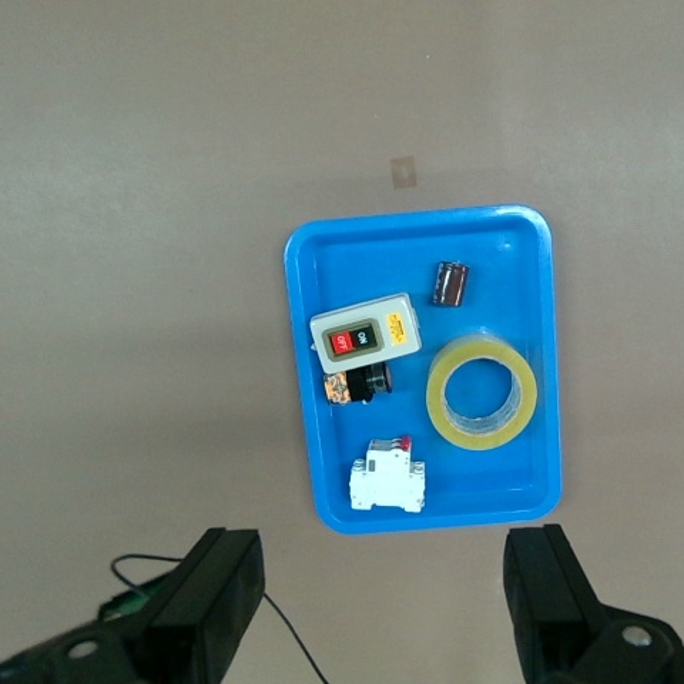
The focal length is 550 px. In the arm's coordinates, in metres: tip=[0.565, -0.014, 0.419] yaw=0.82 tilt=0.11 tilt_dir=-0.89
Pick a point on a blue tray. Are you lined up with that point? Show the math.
Blue tray: at (344, 262)
Spot straight below the gripper: (414, 335)
Error right in the image ≈ -0.072 m
Error up in the image ≈ 0.068 m
Image right, in the arm's axes = (cos(yaw), sin(yaw)) = (cos(0.82), sin(0.82)) = (0.682, 0.731)
Image up, in the arm's axes = (-sin(yaw), cos(yaw)) = (-0.731, 0.682)
Move = error right × image right + error up × image up = -0.072 × (0.682, 0.731) + 0.068 × (-0.731, 0.682) = (-0.099, -0.006) m
Target = tip + move = (0.565, -0.014) + (-0.099, -0.006) = (0.466, -0.020) m
Distance to move = √((-0.099)² + (-0.006)²) = 0.099 m
Lined up (within 0.02 m)? 0.099 ≥ 0.02, so no
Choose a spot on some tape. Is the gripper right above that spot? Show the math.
Tape: at (482, 433)
Spot straight below the gripper: (414, 335)
Error right in the image ≈ 0.066 m
Error up in the image ≈ -0.103 m
Image right, in the arm's axes = (cos(yaw), sin(yaw)) = (cos(0.82), sin(0.82)) = (0.682, 0.731)
Image up, in the arm's axes = (-sin(yaw), cos(yaw)) = (-0.731, 0.682)
Move = error right × image right + error up × image up = 0.066 × (0.682, 0.731) + (-0.103) × (-0.731, 0.682) = (0.120, -0.022) m
Target = tip + move = (0.565, -0.014) + (0.120, -0.022) = (0.685, -0.036) m
Distance to move = √(0.120² + (-0.022)²) = 0.122 m
Lined up (within 0.02 m)? 0.122 ≥ 0.02, so no
